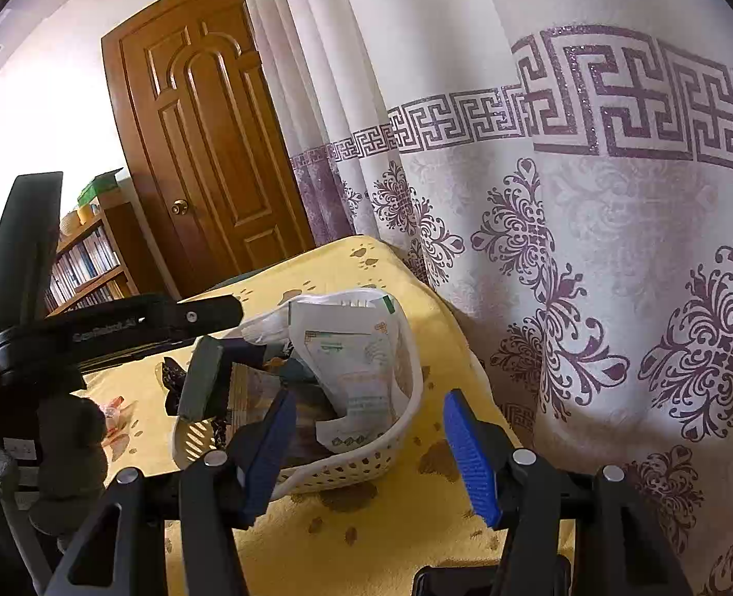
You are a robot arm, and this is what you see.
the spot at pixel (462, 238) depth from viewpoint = 29.9 cm.
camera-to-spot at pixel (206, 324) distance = 15.0 cm.
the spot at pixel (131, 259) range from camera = 113.0 cm.
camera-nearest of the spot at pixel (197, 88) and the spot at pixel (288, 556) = The spot at pixel (288, 556).
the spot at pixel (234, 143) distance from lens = 120.2 cm.
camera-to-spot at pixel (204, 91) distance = 106.8 cm.
